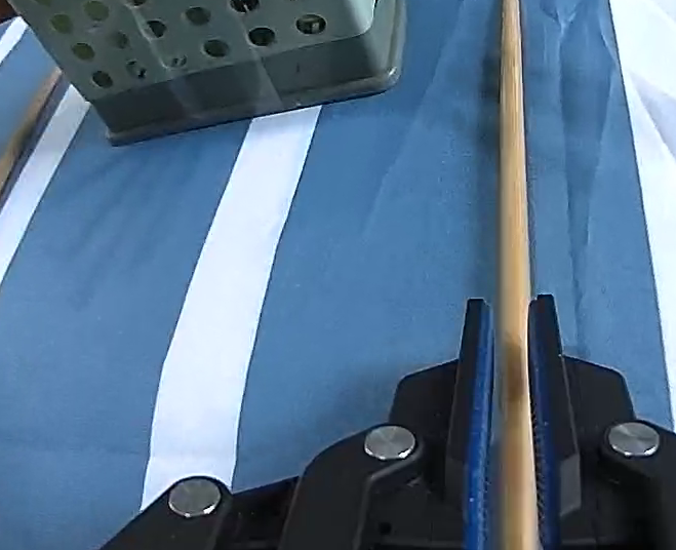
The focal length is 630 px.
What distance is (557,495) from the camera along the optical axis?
0.070 meters

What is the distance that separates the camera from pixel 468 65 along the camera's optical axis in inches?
7.99

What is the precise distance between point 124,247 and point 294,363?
0.088 metres

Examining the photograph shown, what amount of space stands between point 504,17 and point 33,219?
0.210 meters

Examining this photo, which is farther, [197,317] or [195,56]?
[195,56]

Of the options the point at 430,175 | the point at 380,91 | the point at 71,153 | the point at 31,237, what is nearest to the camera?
the point at 430,175

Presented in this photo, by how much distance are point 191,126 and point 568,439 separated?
199mm

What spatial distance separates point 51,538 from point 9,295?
0.103 metres

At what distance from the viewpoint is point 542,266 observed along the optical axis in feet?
0.504

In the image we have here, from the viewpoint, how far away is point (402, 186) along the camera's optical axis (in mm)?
185

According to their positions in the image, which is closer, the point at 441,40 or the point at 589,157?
the point at 589,157

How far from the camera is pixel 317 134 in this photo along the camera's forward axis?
212mm

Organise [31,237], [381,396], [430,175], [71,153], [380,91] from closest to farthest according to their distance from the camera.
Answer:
[381,396] < [430,175] < [380,91] < [31,237] < [71,153]

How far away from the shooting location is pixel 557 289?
5.86 inches

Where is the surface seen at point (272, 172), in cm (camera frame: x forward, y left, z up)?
(21.0, 2.2, 3.3)

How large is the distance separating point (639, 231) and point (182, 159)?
0.536 ft

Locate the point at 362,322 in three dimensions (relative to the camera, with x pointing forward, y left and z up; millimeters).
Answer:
(166, -6, -12)

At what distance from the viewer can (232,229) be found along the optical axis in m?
0.202

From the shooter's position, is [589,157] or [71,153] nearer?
[589,157]

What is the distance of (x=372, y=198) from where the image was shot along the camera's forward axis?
0.187 m

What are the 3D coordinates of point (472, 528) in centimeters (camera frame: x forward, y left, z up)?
(6.8, -1.4, -3.0)

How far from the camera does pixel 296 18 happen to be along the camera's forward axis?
0.633 ft

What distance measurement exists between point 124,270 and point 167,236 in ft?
0.065
